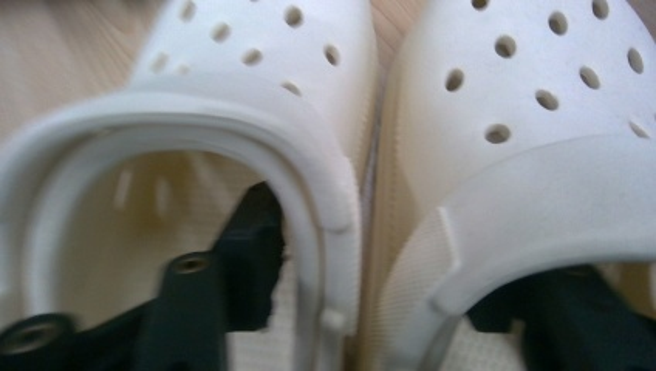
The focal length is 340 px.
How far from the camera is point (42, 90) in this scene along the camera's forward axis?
0.19 metres

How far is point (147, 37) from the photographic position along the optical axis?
0.655 ft

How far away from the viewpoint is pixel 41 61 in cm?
20.0

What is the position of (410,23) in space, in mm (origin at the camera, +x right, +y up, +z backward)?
(47, 91, -188)

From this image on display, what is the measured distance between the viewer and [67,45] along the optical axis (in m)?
0.20

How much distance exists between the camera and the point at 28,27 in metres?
0.21

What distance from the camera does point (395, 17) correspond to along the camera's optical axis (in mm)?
191

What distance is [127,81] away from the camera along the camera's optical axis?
0.19m

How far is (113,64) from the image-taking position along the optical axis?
0.641 feet

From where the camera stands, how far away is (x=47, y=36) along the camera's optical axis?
0.672 ft
